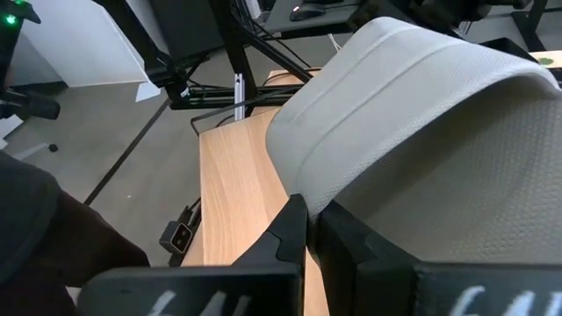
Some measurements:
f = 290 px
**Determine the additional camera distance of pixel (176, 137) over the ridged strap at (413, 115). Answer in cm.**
221.5 centimeters

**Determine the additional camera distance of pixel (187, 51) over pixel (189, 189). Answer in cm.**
124.9 centimeters

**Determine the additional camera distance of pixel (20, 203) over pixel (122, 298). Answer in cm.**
54.7 centimeters

